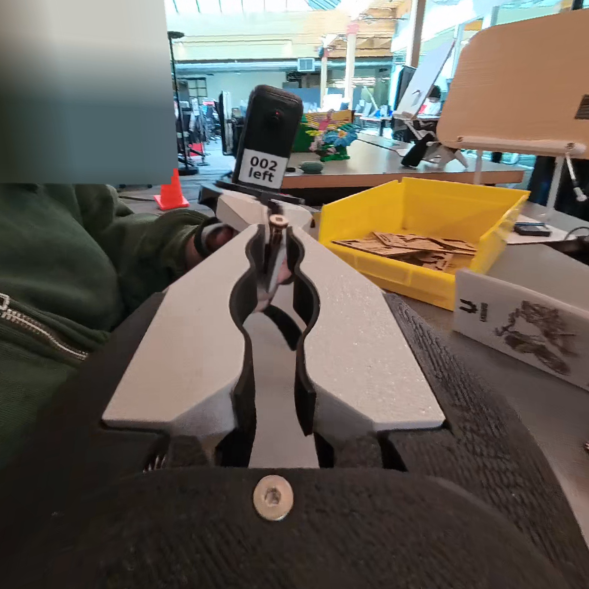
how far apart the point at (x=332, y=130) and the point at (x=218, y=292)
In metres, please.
1.055
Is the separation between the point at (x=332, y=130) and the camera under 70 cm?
No.
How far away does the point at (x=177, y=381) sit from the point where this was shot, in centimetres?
7.3
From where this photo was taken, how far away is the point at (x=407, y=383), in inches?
2.9
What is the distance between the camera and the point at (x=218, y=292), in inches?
3.8
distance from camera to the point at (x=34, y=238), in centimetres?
21.3
